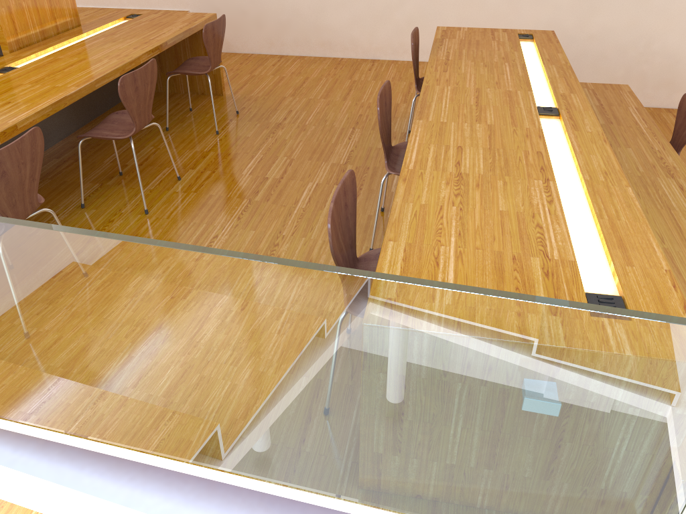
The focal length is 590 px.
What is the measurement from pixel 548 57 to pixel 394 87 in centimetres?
173

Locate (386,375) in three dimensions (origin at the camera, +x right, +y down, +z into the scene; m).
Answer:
(0.10, 0.27, 1.37)

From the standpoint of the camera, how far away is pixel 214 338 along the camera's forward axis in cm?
145

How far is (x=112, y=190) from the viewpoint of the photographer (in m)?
3.29

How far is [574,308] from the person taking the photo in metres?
1.15

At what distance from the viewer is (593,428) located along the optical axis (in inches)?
50.8

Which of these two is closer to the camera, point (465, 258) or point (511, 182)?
point (465, 258)

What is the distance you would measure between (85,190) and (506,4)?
12.6 feet

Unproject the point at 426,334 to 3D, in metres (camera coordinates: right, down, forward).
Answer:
(0.18, 0.17, 1.27)

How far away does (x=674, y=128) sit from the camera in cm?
356

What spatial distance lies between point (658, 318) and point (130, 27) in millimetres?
3882

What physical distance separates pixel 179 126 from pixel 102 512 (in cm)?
280

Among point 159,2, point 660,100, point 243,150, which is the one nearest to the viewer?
point 243,150

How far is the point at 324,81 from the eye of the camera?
500 cm

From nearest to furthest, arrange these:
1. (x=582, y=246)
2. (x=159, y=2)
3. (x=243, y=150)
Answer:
(x=582, y=246) < (x=243, y=150) < (x=159, y=2)

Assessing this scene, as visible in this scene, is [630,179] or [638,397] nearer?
[638,397]

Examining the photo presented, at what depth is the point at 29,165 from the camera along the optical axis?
2.17 meters

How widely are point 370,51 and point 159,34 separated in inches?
90.9

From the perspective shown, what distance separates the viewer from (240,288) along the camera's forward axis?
1.34 metres

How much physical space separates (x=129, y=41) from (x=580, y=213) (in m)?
2.98

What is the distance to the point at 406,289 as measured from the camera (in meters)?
1.22

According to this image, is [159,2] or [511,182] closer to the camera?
[511,182]

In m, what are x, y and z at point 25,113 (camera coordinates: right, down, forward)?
(-1.37, -0.62, 2.57)
